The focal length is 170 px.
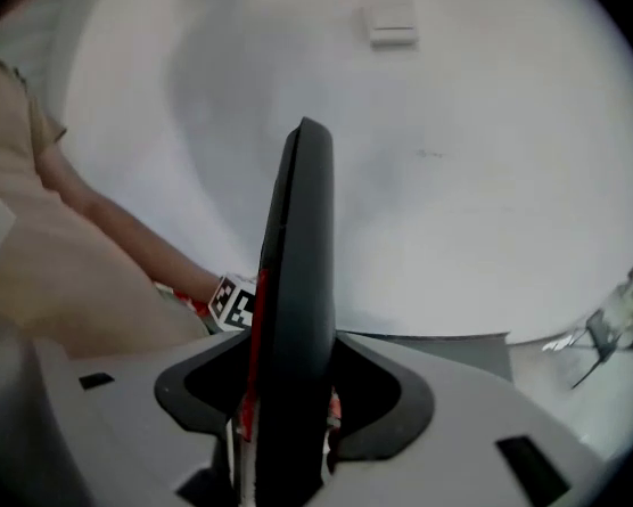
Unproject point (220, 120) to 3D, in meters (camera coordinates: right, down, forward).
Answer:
(-0.248, -0.357, 0.346)

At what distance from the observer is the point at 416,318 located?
77.7cm

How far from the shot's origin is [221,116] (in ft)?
1.11

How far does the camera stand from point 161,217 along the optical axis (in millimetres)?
705

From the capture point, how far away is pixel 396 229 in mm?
475

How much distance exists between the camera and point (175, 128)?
14.39 inches

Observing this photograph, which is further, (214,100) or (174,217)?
(174,217)

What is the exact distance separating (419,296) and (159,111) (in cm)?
117.0

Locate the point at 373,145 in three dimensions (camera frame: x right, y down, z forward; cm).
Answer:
(13.1, -23.6, 33.7)

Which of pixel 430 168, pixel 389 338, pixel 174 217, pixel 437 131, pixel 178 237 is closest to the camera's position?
pixel 437 131

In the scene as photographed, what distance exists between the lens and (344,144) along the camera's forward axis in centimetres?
35.0

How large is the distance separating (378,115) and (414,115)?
0.246 feet

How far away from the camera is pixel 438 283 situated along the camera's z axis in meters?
0.58

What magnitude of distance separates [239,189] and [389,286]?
2.125 ft

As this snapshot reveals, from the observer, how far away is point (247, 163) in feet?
1.41

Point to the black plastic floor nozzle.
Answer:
(299, 281)

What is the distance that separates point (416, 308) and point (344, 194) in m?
0.62

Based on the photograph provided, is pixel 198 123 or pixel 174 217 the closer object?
pixel 198 123
